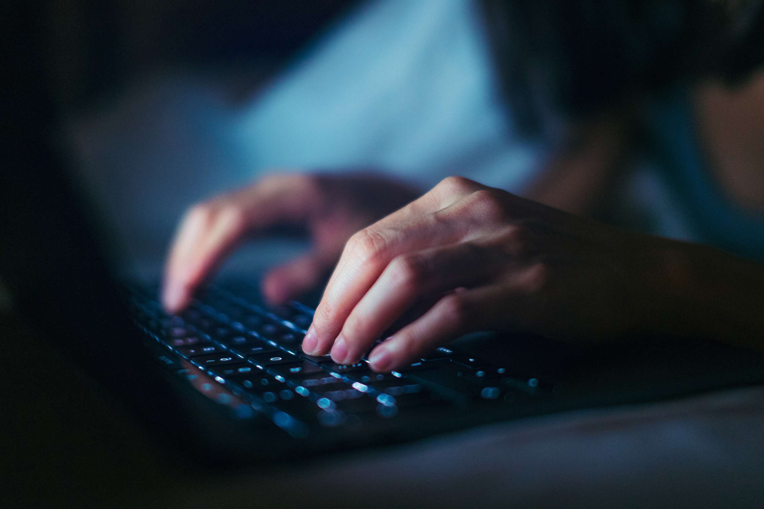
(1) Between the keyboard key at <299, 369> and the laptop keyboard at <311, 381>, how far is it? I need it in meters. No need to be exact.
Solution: 0.02 meters
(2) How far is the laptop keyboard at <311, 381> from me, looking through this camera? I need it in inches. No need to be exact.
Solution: 13 inches
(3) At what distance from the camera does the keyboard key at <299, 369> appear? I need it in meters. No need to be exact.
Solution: 0.35 meters
